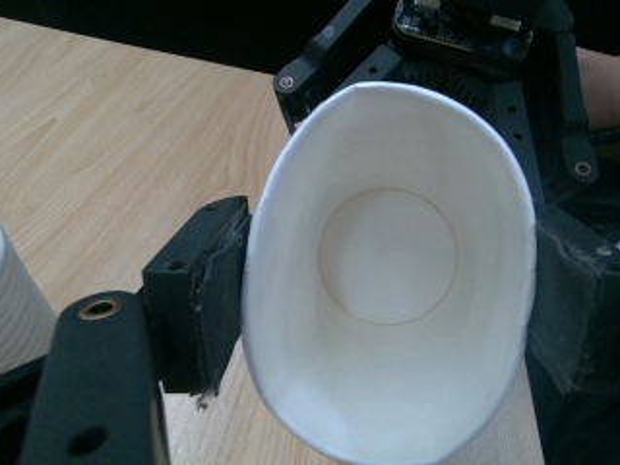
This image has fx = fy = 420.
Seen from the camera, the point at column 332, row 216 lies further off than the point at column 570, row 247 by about 0.051 m.
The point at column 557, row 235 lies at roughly 0.080 m from the camera.
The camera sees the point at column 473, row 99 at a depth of 0.148 m.
